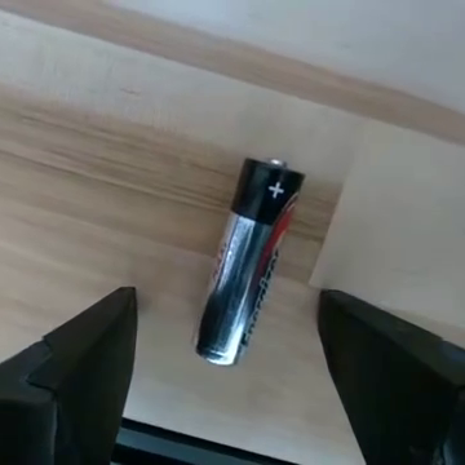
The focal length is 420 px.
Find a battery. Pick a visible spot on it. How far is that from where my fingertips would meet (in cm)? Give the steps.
Where the fingertips would meet: pixel (228, 306), depth ≈ 10.9 cm
Battery: pixel (268, 187), depth ≈ 9.2 cm
Forward = object depth − fingertip depth = 9.2 − 10.9 = -1.7 cm
Right of the fingertips ≈ 0.7 cm
Down from the fingertips ≈ -2.9 cm
Distance = √(forward² + right² + down²) = √((-1.7)² + 0.7² + (-2.9)²) = 3.4 cm
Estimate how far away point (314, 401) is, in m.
0.119
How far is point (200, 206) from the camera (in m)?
0.107
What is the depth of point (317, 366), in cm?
11.6
